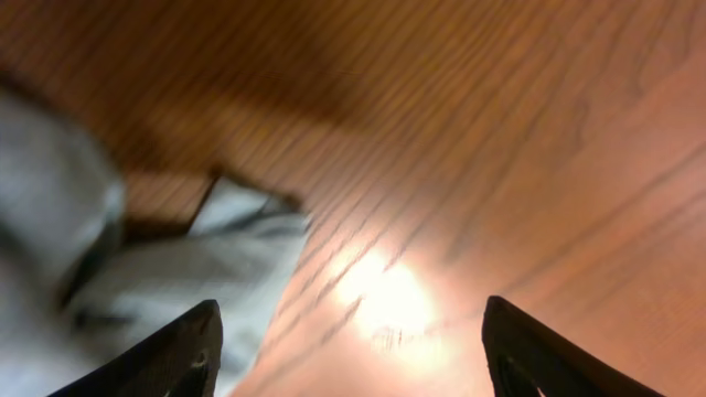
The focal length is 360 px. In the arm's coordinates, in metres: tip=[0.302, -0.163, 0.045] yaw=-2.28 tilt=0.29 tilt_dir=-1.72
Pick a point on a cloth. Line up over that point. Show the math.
Cloth: pixel (128, 287)
Spot straight below the gripper: (315, 243)
Gap right in the picture ≈ -0.067 m
Gap up in the picture ≈ -0.005 m
Picture right, in the arm's axes = (cos(yaw), sin(yaw)) = (cos(-2.28), sin(-2.28)) = (-0.651, -0.759)
Picture up, in the arm's axes = (-sin(yaw), cos(yaw)) = (0.759, -0.651)
Move = gap right × picture right + gap up × picture up = -0.067 × (-0.651, -0.759) + (-0.005) × (0.759, -0.651) = (0.040, 0.054) m
New position = tip + move = (0.302, -0.163) + (0.040, 0.054) = (0.342, -0.109) m
Length of the move = √(0.040² + 0.054²) = 0.067 m
Lined up already (within 0.02 m)? 0.067 ≥ 0.02, so no
